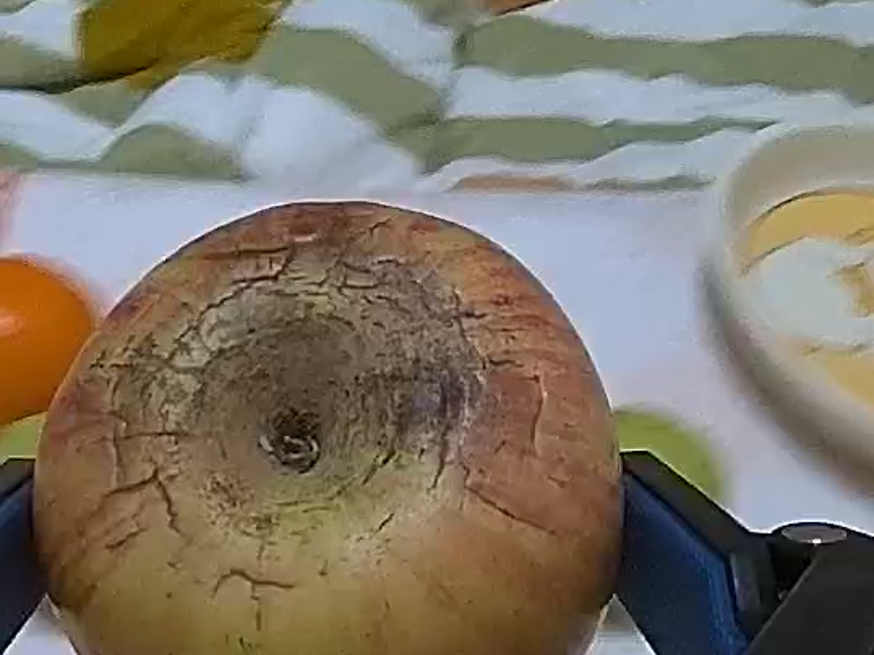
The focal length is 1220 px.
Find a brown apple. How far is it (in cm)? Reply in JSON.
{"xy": [329, 490], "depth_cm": 11.7}
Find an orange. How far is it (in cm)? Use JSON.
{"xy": [5, 329], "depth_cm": 34.3}
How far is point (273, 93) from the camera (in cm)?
75.6
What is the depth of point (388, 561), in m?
0.113
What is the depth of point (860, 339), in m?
0.426
